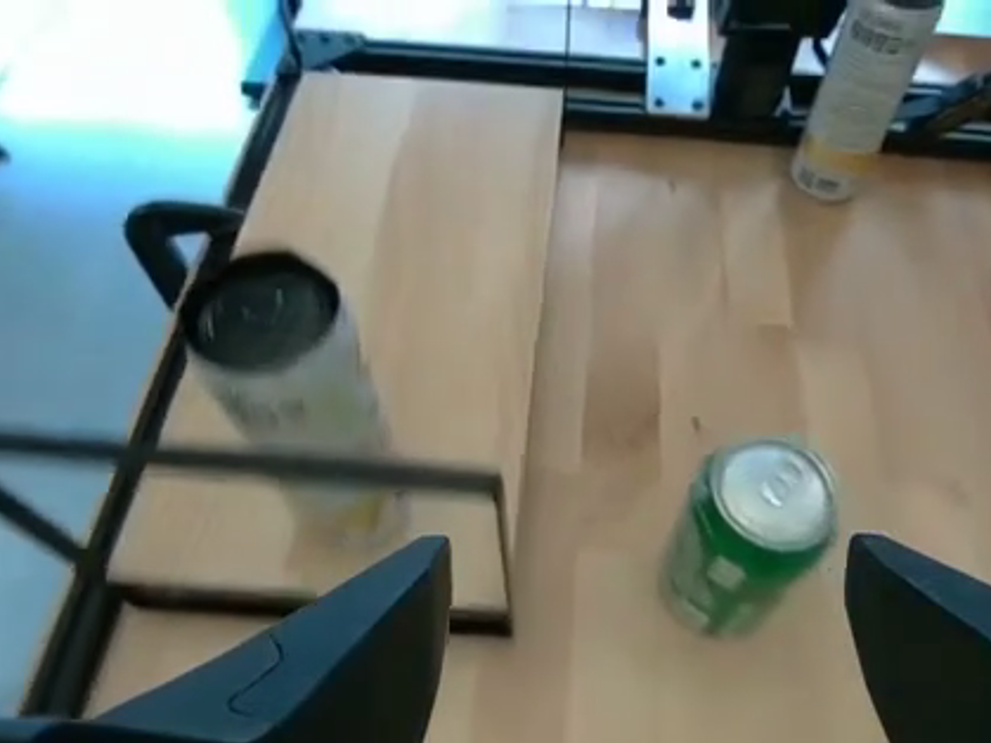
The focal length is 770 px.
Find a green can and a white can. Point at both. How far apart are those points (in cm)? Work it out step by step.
Green can: pixel (755, 531), depth ≈ 31.1 cm
White can: pixel (885, 34), depth ≈ 48.0 cm
Offset across the image ≈ 31.8 cm
Depth offset = 48.0 − 31.1 = 16.9 cm
Straight-line distance = √(offset across the image² + depth offset²) = √(31.8² + 16.9²) = 36.0 cm
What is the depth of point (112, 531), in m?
0.400
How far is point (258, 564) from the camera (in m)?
0.374
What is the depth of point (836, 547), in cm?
44.2
